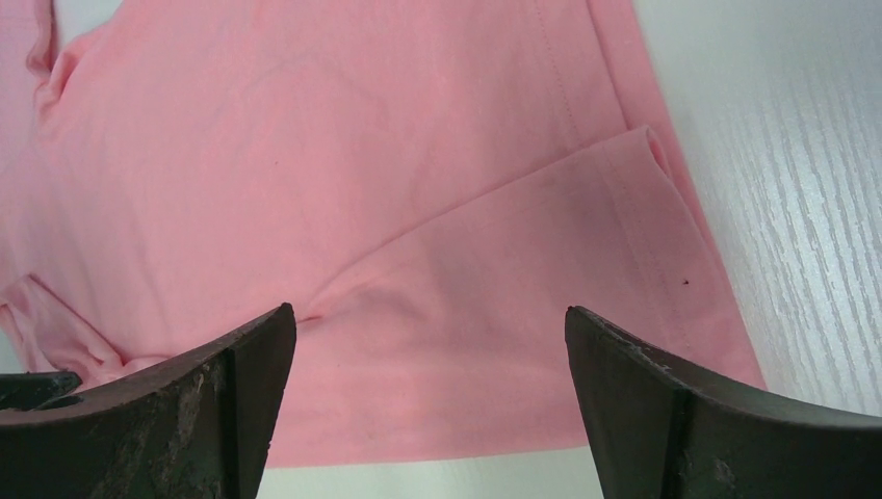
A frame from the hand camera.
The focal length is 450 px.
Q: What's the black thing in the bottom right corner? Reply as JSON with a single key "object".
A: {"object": "gripper finger"}
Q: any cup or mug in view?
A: No, none in view
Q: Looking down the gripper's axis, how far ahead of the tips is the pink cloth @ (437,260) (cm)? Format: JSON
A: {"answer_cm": 5.1}
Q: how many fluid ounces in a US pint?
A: 16 fl oz
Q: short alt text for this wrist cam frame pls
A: Gripper over a partly folded pink cloth
